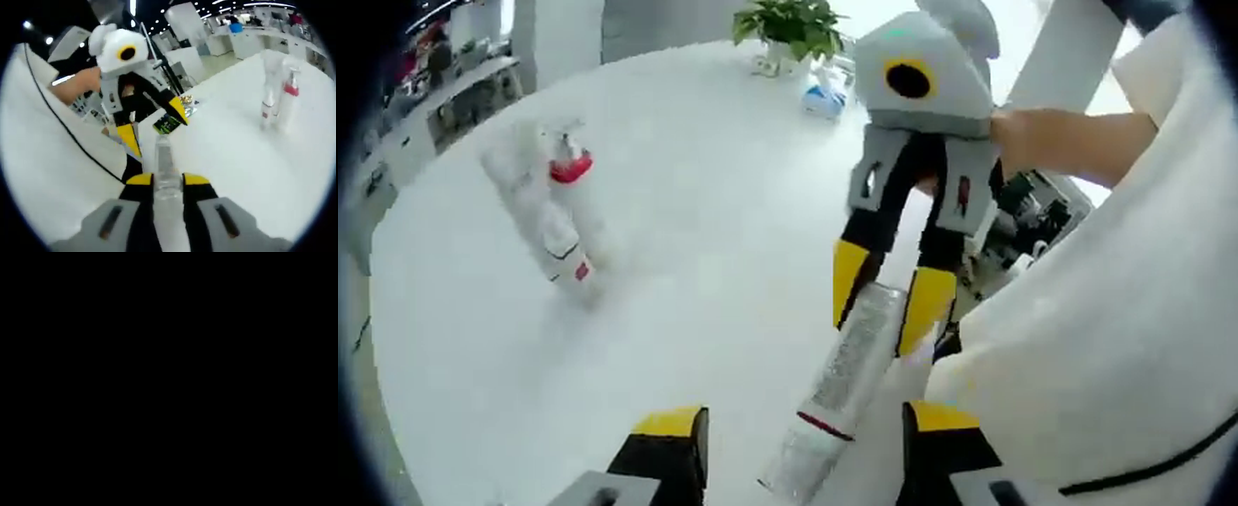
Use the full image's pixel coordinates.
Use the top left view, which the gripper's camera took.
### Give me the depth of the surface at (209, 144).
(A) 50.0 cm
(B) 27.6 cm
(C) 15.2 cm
B

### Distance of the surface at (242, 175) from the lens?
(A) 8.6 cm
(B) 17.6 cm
B

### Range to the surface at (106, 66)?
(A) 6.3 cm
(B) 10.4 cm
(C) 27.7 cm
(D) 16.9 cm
B

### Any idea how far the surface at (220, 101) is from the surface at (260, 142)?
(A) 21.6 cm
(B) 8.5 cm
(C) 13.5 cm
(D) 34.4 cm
A

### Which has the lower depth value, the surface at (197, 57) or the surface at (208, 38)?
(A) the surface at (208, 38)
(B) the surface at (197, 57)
B

